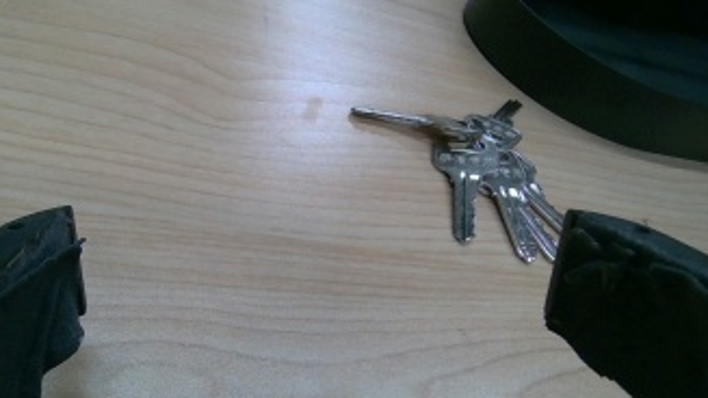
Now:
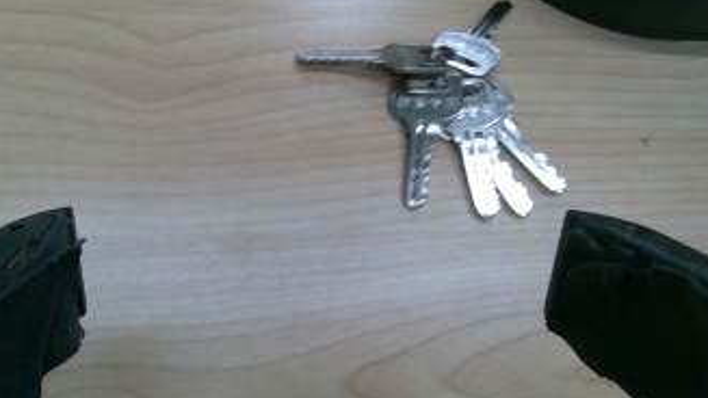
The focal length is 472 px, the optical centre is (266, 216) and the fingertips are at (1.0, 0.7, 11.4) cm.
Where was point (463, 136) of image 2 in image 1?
[499, 191]
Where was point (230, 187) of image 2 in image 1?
[298, 200]
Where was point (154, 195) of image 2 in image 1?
[227, 196]
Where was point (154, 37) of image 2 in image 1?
[228, 74]
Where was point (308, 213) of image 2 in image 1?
[370, 233]
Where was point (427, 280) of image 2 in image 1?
[484, 307]
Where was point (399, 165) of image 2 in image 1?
[446, 207]
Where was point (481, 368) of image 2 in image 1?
[547, 394]
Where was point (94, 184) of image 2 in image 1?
[169, 178]
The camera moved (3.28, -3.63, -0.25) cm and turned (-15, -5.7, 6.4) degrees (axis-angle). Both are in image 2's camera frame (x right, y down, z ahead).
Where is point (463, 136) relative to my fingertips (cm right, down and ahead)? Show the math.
Match in image 1: (499, 191)
Lens distortion: small
Corrected for the turn = (499, 191) rotated by (15, 5.7, -6.4) degrees = (565, 24)
Parallax in y = 24 - 136 = -112 px
Pixels from centre = 24 - 216 = -192 px
Depth = (focal length * move down - pixels from centre * move ahead) / parallax = (472 * (-3.63) - (-192) * (-0.25)) / (-112) = (-1713.36 - 48) / (-112) = -1761.36 / (-112) = 15.7 cm
Right of the camera = (x - centre x) * depth / focal length = (463 - 266) * 15.7 / 472 = 6.6 cm
Down from the camera = (y - centre y) * depth / focal length = (136 - 216) * 15.7 / 472 = -2.7 cm
Offset = (right, down, depth) - fingertips = (6.6, -2.7, 15.7) - (1.0, 0.7, 11.4) = (5.6, -3.4, 4.3) cm
Between the fingers? no
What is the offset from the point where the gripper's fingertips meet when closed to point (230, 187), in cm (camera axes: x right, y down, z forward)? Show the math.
Match in image 1: (298, 200)
Lens distortion: small
Corrected for the turn = (298, 200) rotated by (15, 5.7, -6.4) degrees = (339, 65)
Parallax in y = 65 - 187 = -122 px
Pixels from centre = 65 - 216 = -151 px
Depth = (focal length * move down - pixels from centre * move ahead) / parallax = (472 * (-3.63) - (-151) * (-0.25)) / (-122) = (-1713.36 - 37.75) / (-122) = -1751.11 / (-122) = 14.4 cm
Right of the camera = (x - centre x) * depth / focal length = (230 - 266) * 14.4 / 472 = -1.1 cm
Down from the camera = (y - centre y) * depth / focal length = (187 - 216) * 14.4 / 472 = -0.9 cm
Offset = (right, down, depth) - fingertips = (-1.1, -0.9, 14.4) - (1.0, 0.7, 11.4) = (-2.1, -1.6, 3.0) cm
Between the fingers? no
